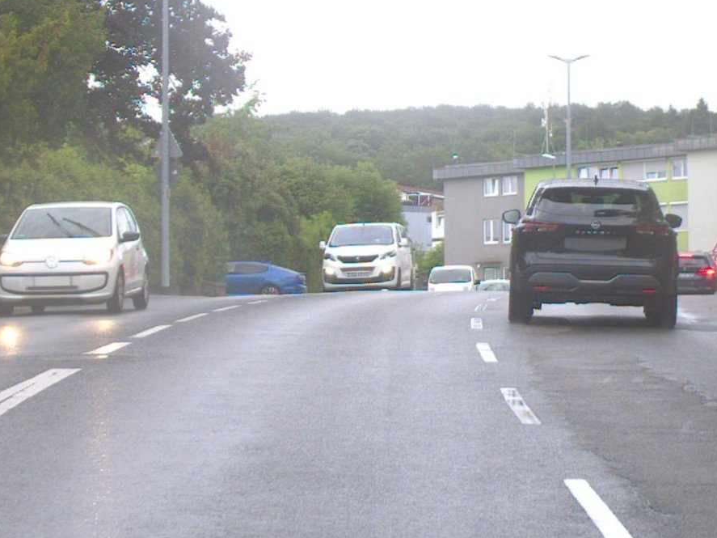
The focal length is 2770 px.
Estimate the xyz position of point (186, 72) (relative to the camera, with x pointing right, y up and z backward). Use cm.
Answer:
(-437, 494, -7014)

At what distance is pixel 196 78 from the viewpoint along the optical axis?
7009 centimetres

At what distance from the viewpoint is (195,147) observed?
74057 millimetres

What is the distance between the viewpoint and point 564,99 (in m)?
29.1

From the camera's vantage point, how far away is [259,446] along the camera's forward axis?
1443 centimetres

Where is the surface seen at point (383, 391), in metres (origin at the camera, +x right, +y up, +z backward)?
(0.16, -0.79, -17.89)

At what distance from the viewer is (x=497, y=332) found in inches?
1015

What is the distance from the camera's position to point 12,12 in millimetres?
45981

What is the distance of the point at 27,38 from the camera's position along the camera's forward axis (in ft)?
145

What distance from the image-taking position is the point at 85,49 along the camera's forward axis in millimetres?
48467

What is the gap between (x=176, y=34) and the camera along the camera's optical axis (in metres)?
76.3

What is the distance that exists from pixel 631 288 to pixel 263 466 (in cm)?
1597

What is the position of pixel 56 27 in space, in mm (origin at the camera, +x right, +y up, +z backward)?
(-4991, 3956, -45674)
